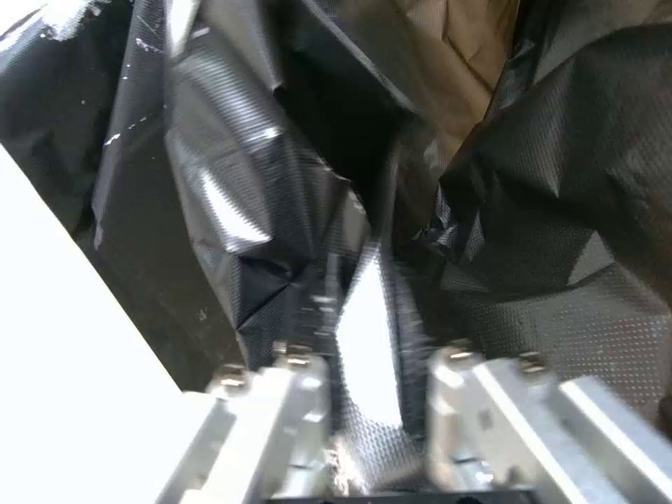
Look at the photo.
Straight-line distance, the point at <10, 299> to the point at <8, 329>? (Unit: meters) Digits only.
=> 0.015
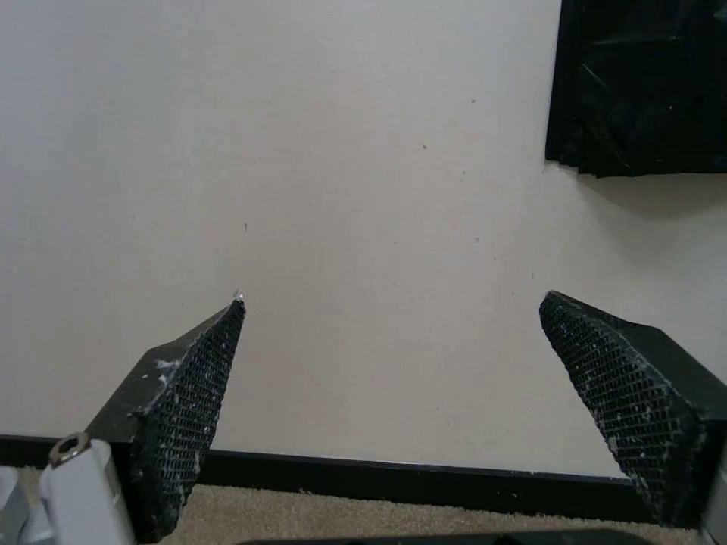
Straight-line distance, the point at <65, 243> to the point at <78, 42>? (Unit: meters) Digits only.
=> 0.240
